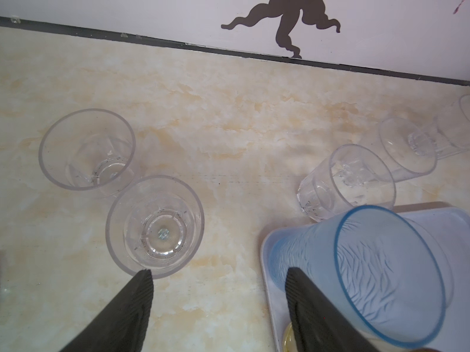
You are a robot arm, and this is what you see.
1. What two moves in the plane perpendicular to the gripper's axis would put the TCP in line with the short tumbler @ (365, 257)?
Aligning the claw with the short tumbler @ (365, 257) in the end effector's frame takes 0.145 metres to the right and 0.071 metres down.
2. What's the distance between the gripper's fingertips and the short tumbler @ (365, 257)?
The distance from the fingertips to the short tumbler @ (365, 257) is 0.177 metres.
